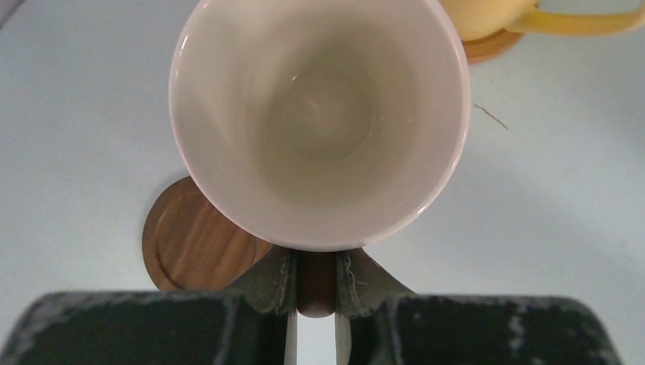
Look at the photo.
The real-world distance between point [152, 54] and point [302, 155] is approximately 17.3cm.
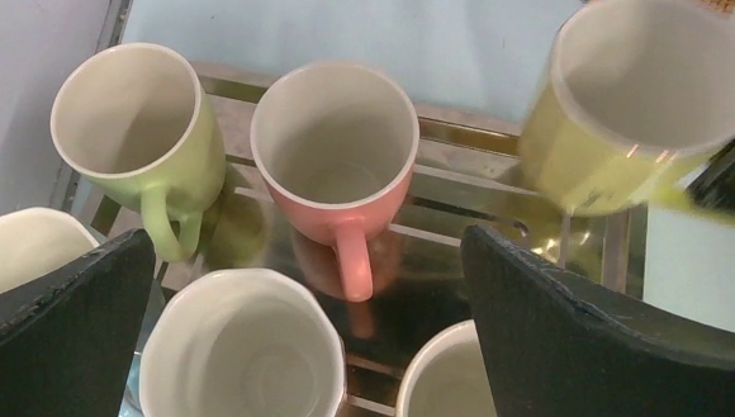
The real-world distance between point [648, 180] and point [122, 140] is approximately 28.0cm.
